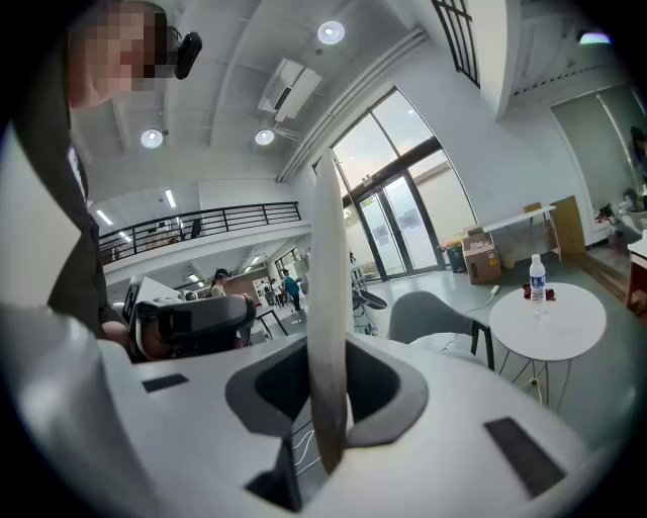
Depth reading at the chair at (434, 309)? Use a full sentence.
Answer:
Measured from the camera, the chair at (434, 309) is 2.3 ft away.
